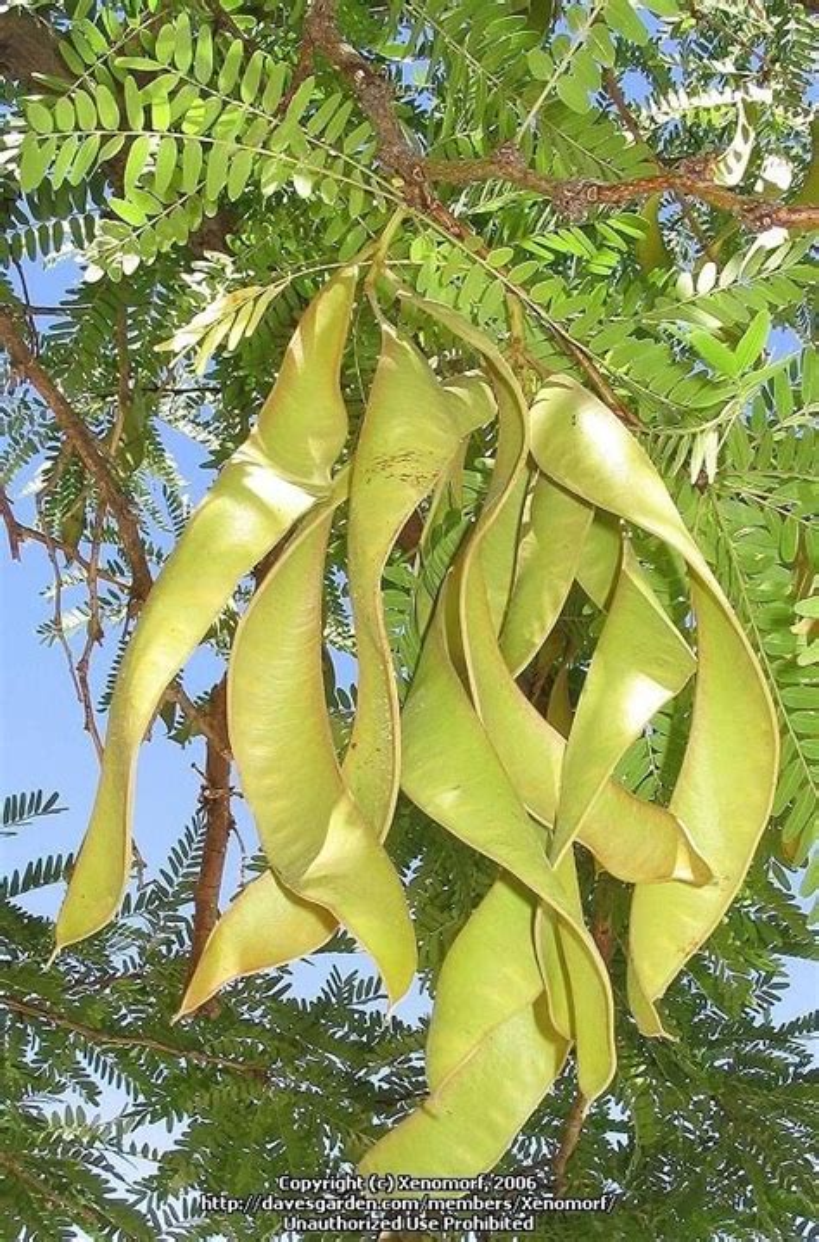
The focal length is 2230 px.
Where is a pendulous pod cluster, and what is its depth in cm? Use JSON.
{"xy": [451, 717], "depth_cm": 88.2}
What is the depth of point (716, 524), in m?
1.045
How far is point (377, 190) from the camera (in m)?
1.033
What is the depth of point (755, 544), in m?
1.045
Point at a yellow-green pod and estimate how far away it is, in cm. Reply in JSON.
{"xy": [211, 581], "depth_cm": 86.9}
